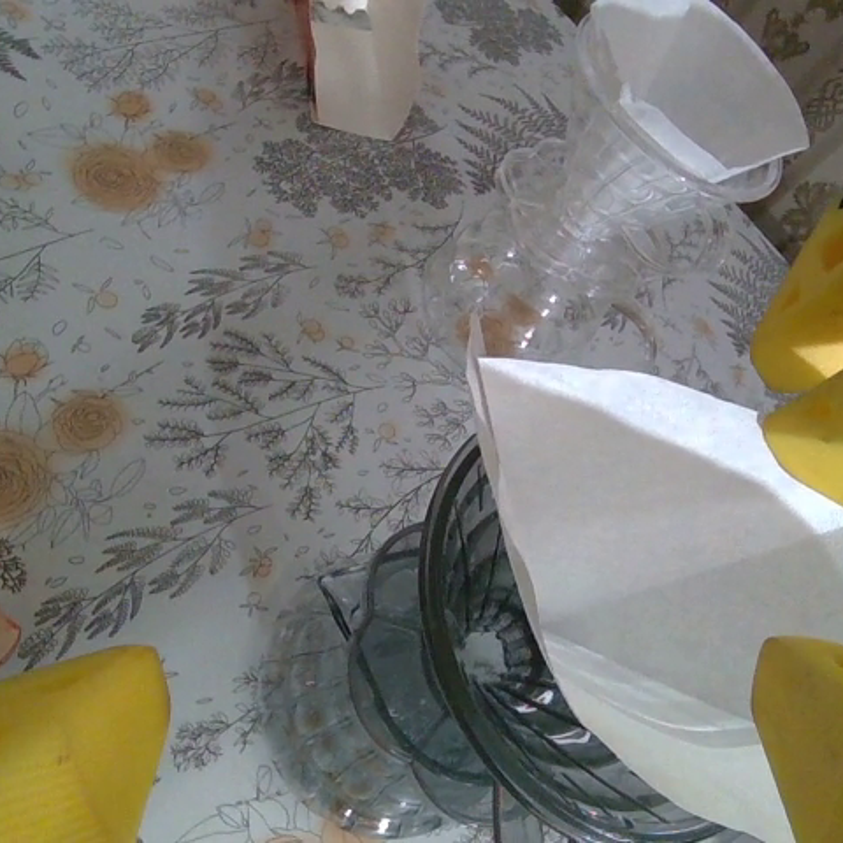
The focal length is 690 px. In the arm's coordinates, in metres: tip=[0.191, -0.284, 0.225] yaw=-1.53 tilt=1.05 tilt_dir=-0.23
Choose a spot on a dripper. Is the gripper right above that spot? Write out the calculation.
Dripper: at (476, 703)
Going straight down, the gripper lands at: (224, 775)
Offset right in the image ≈ 0.023 m
Offset up in the image ≈ 0.003 m
Image right, in the arm's axes = (cos(yaw), sin(yaw)) = (cos(-1.53), sin(-1.53)) = (0.041, -0.999)
Image up, in the arm's axes = (-sin(yaw), cos(yaw)) = (0.999, 0.041)
Move = offset right * image right + offset up * image up = 0.023 * (0.041, -0.999) + 0.003 * (0.999, 0.041) = (0.004, -0.023) m
Target = tip + move = (0.191, -0.284) + (0.004, -0.023) = (0.195, -0.307) m
Length of the move = sqrt(0.004^2 + (-0.023)^2) = 0.023 m
Lined up (within 0.02 m)? 0.023 >= 0.02, so no
